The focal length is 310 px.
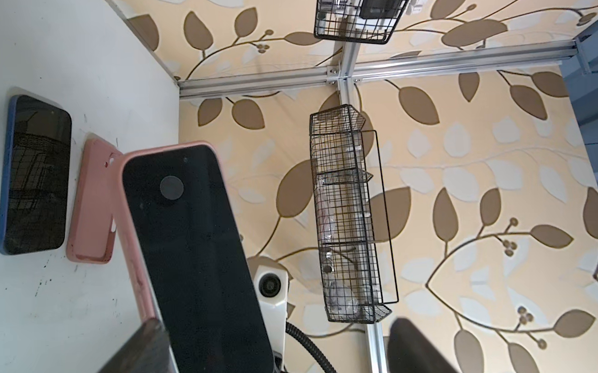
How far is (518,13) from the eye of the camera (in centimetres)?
62.7

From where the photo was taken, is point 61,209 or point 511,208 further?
point 511,208

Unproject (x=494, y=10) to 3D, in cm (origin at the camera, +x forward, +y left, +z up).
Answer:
(60.7, -38.4, 32.8)

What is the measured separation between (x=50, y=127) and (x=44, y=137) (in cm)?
1.3

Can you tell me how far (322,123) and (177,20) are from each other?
1.196 ft

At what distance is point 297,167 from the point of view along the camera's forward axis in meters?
0.742

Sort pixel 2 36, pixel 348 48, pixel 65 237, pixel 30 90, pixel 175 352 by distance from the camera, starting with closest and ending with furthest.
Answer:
pixel 175 352, pixel 2 36, pixel 30 90, pixel 65 237, pixel 348 48

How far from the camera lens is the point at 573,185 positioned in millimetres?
720

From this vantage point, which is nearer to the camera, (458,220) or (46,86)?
(46,86)

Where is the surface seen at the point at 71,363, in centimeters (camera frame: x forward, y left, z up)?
(35.0, 26.3, -19.0)

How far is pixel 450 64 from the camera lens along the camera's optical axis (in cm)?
75.0

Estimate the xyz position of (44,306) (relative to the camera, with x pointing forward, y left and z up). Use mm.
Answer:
(316, 270, -118)

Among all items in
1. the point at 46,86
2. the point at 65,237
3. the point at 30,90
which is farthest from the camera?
the point at 65,237

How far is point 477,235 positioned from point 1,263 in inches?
31.15

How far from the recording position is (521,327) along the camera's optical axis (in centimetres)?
67.2

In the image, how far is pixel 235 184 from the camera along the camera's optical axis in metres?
0.738

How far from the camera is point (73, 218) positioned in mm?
354

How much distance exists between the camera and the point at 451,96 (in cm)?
75.8

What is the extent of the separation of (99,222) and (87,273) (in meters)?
0.061

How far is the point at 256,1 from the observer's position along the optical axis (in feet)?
1.693

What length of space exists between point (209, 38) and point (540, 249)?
0.813m

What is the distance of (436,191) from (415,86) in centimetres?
24.7
